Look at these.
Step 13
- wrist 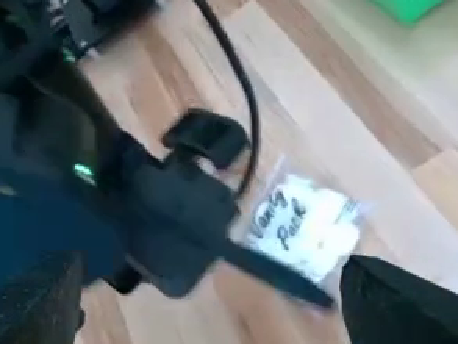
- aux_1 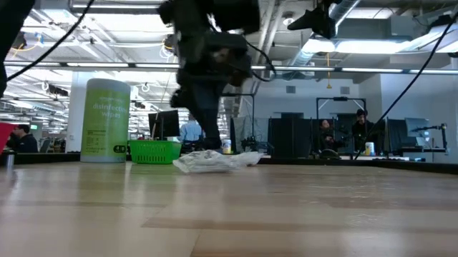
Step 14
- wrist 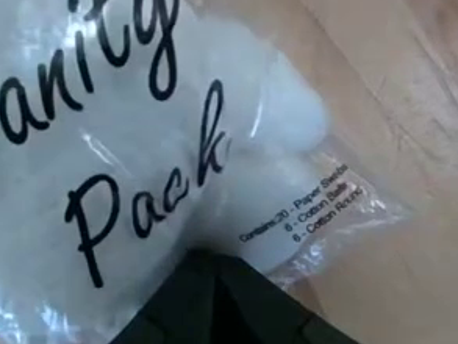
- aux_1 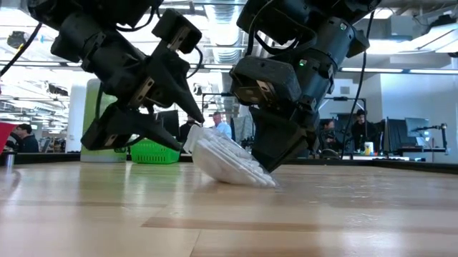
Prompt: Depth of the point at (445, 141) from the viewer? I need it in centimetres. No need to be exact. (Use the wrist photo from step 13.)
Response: 40 cm

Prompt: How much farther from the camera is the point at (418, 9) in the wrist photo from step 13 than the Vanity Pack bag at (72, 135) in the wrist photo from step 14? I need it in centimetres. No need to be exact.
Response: 37 cm

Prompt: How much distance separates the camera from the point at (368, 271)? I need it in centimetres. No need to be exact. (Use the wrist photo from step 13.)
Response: 10 cm

